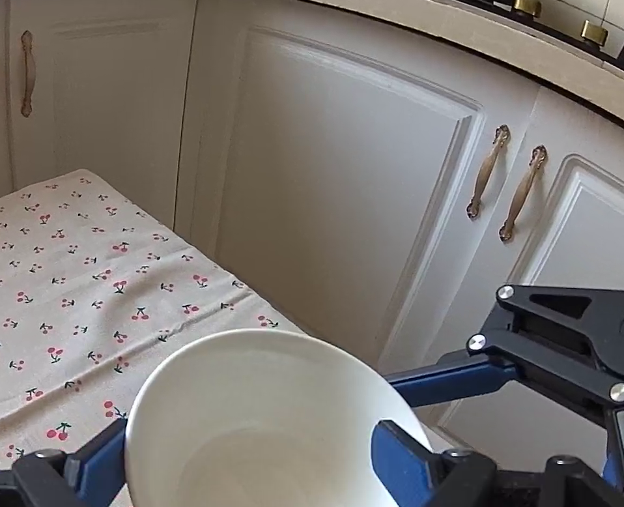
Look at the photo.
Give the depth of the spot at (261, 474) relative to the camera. about 6.4 in
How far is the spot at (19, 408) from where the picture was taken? about 10.7 in
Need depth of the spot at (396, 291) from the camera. about 31.4 in
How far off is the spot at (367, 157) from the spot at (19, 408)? about 24.0 in
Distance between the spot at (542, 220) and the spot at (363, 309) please about 14.5 in
